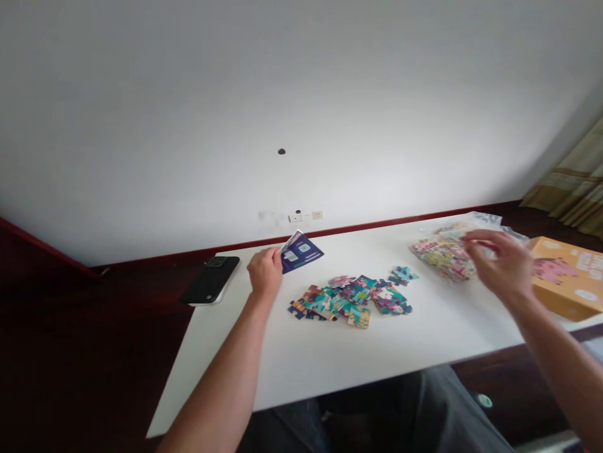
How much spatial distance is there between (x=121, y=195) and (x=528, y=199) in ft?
13.150

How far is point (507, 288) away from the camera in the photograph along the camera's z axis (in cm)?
24.4

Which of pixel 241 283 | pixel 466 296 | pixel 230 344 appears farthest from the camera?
pixel 241 283

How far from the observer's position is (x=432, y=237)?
0.515 m

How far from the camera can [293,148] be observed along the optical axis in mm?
1297

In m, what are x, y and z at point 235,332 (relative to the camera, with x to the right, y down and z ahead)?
(-0.114, 0.245, 0.357)

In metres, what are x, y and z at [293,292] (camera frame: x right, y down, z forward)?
(-0.018, 0.207, 0.471)

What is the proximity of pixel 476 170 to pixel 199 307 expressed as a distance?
84.54 inches

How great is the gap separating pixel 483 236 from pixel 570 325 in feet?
1.022

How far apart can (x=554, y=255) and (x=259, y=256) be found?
671 millimetres

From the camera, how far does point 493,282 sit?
0.253m

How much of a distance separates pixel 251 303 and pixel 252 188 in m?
1.222

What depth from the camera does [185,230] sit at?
6.279 feet

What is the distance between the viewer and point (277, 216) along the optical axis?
1.512 meters

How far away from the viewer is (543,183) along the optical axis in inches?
57.36

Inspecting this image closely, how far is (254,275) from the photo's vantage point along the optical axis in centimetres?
44.7

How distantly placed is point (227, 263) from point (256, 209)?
3.260 feet

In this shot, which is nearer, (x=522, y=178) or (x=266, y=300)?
(x=266, y=300)

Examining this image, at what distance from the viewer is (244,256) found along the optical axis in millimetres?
619

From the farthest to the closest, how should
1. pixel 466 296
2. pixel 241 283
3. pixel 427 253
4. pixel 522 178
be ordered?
1. pixel 522 178
2. pixel 241 283
3. pixel 427 253
4. pixel 466 296

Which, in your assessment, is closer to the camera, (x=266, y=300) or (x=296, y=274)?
(x=266, y=300)

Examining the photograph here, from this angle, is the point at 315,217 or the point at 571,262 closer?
the point at 571,262

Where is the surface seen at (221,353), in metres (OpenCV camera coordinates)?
(-0.128, 0.274, 0.334)
